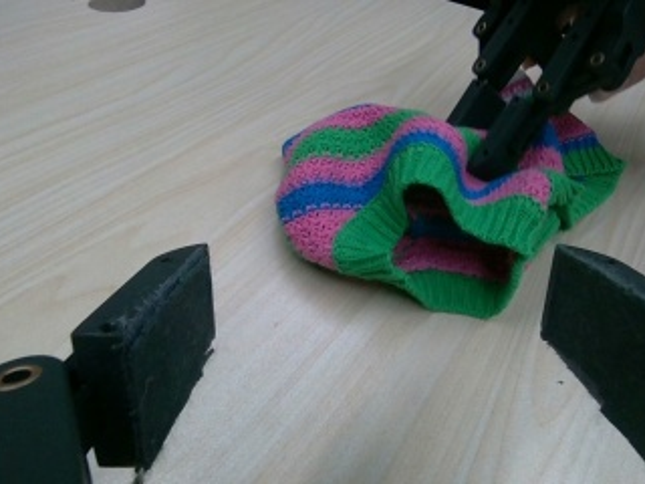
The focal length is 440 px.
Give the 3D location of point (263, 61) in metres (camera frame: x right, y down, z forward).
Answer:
(-0.046, -0.140, 0.339)

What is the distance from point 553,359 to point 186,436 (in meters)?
0.143

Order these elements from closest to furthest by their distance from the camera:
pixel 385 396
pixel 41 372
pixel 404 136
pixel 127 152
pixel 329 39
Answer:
pixel 41 372 → pixel 385 396 → pixel 404 136 → pixel 127 152 → pixel 329 39

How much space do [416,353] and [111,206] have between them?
0.164 metres

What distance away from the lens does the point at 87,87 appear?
0.300m

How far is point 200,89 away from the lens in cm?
30.5

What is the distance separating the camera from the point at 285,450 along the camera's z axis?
0.480ft

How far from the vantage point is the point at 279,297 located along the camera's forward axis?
189 mm

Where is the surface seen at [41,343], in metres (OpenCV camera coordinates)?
(-0.107, 0.039, 0.169)

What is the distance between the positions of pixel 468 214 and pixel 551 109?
6.1 centimetres

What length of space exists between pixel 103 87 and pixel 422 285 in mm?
254

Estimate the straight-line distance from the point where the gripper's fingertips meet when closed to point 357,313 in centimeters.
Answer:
7.6

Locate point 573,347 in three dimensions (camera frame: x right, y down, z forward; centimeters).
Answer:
(5.1, 2.2, 8.7)

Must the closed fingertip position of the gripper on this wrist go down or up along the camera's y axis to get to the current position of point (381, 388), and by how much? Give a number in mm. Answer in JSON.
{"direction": "down", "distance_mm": 48}

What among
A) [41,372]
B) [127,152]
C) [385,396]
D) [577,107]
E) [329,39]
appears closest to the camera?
[41,372]

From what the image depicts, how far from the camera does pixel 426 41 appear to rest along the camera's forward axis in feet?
1.263

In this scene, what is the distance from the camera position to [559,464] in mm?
146

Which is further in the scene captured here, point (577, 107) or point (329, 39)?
point (329, 39)

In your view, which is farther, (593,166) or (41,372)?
(593,166)

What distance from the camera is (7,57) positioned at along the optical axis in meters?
0.323

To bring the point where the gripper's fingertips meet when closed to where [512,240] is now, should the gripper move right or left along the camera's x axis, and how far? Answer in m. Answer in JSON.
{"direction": "right", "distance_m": 0.057}

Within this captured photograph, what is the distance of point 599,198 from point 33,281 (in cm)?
27.0

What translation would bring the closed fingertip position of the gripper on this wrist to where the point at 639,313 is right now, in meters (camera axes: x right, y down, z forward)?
(0.038, 0.005, -0.042)

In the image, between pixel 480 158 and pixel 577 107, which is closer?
pixel 480 158

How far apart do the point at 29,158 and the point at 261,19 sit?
242 mm

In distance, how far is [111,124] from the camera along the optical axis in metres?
0.272

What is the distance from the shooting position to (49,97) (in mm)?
288
